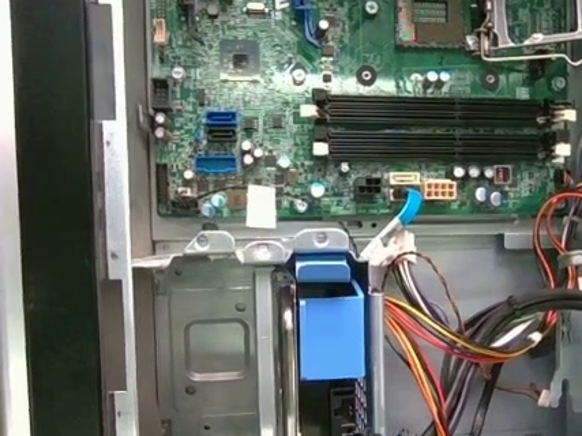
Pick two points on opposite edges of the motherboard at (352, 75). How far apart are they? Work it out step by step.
Actual span ≈ 24.5 cm
Opposite edges: (150, 75), (566, 75)
Apparent span = 566 - 150 = 416 px
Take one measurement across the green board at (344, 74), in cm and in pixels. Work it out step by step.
Actual span ≈ 24.4 cm
Opposite edges: (151, 74), (564, 74)
Apparent span = 564 - 151 = 413 px
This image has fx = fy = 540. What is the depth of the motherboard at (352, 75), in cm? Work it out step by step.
Distance from the camera = focal length · actual span / apparent span = 540 · 24.5 / 416 = 31.8 cm
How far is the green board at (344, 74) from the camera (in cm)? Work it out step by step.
Distance from the camera = focal length · actual span / apparent span = 540 · 24.4 / 413 = 31.9 cm
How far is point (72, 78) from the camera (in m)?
0.144
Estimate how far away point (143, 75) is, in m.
0.286
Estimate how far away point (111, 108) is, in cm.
15.1
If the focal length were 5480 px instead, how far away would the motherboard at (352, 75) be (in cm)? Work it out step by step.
Distance from the camera = focal length · actual span / apparent span = 5480 · 24.5 / 416 = 322.7 cm
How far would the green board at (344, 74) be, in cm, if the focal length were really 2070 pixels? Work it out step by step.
Distance from the camera = focal length · actual span / apparent span = 2070 · 24.4 / 413 = 122.3 cm
